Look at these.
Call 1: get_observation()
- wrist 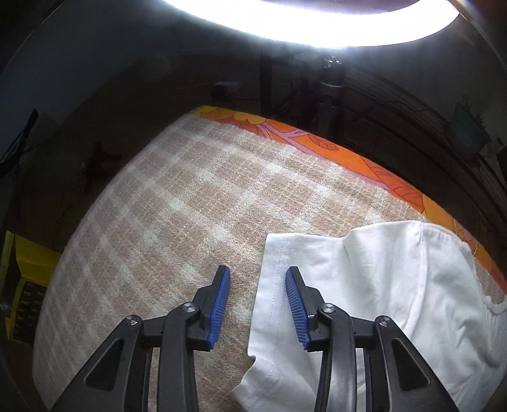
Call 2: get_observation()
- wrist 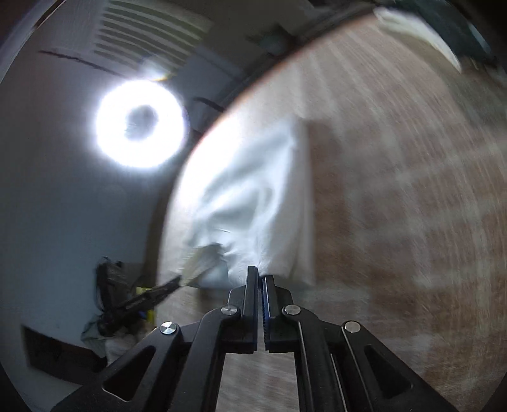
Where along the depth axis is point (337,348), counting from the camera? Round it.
0.06 meters
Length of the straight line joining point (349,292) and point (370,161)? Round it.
0.10 meters
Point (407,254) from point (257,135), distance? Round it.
0.26 meters
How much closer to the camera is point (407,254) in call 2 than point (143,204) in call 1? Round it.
0.04 meters
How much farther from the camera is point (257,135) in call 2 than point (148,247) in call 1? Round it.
0.17 meters
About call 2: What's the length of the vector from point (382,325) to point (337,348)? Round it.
0.06 meters
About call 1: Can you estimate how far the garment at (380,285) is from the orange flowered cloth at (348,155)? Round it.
0.11 meters
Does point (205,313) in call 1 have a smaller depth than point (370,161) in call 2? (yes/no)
Yes
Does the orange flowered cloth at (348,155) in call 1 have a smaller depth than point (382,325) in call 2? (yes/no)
No
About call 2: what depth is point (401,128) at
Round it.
0.12 meters
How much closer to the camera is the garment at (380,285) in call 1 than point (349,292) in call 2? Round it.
0.02 meters
